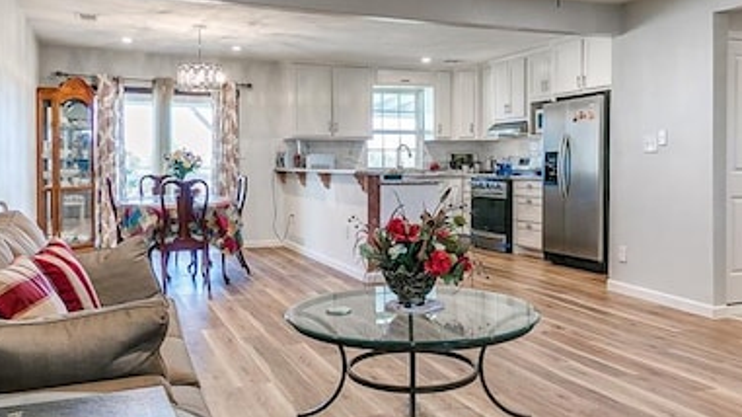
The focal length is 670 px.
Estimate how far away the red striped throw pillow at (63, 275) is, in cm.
214.6
